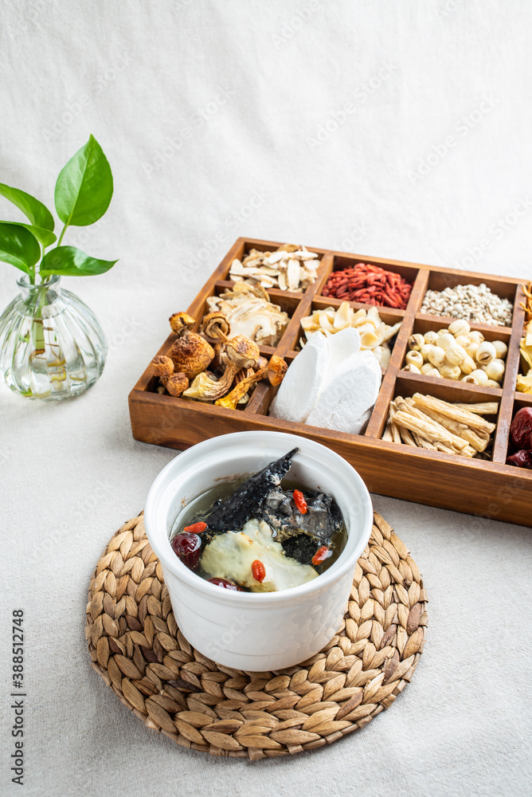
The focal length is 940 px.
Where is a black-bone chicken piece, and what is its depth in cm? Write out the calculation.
Pixel: (248, 496)
Endpoints: (211, 531), (298, 449)
Size in pixels = √((298 - 211)² + (531 - 449)²) = 120 px
Real size ≈ 6.2 cm
Distance = focal length · real size / size in pixels = 940 · 6.2 / 120 = 48.6 cm
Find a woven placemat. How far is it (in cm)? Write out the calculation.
Pixel: (255, 696)
Endpoints: (90, 651), (417, 658)
Size in pixels = √((417 - 90)² + (658 - 651)²) = 327 px
Real size ≈ 17.2 cm
Distance = focal length · real size / size in pixels = 940 · 17.2 / 327 = 49.4 cm
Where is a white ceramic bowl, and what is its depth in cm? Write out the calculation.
Pixel: (256, 613)
Endpoints: (252, 431), (264, 668)
Size in pixels = √((264 - 252)² + (668 - 431)²) = 237 px
Real size ≈ 11.9 cm
Distance = focal length · real size / size in pixels = 940 · 11.9 / 237 = 47.2 cm
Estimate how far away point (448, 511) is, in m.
0.599
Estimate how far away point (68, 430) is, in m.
0.668
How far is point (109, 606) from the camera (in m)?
0.521
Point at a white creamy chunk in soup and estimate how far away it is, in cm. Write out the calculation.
Pixel: (249, 550)
Endpoints: (205, 546), (316, 576)
Size in pixels = √((316 - 205)² + (576 - 546)²) = 115 px
Real size ≈ 5.8 cm
Distance = focal length · real size / size in pixels = 940 · 5.8 / 115 = 47.4 cm
